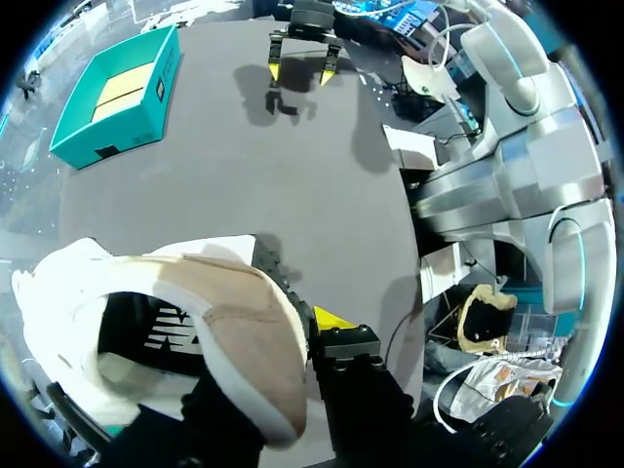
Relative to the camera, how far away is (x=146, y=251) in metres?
0.329

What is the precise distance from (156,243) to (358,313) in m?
0.466

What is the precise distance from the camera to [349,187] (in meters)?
0.478

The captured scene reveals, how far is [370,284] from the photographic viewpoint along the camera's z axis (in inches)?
18.18

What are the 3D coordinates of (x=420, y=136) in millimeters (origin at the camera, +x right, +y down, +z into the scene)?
(639, -538, 920)

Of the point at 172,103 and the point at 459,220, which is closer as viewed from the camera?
the point at 172,103

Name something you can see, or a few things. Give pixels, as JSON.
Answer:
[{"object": "shoe", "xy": [195, 331]}]

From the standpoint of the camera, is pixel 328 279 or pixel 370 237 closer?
pixel 328 279

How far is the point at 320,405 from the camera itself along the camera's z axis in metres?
0.385

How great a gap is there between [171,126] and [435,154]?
1.213 metres

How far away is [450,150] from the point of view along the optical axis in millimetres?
925

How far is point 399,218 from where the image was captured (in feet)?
1.678

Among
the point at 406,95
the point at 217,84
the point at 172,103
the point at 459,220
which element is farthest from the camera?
the point at 406,95

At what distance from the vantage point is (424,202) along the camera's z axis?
767 mm

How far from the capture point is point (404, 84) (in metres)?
1.622

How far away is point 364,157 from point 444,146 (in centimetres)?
87.5

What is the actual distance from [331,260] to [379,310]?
184 mm

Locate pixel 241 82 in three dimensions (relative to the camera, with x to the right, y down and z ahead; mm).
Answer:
(-173, -411, 433)
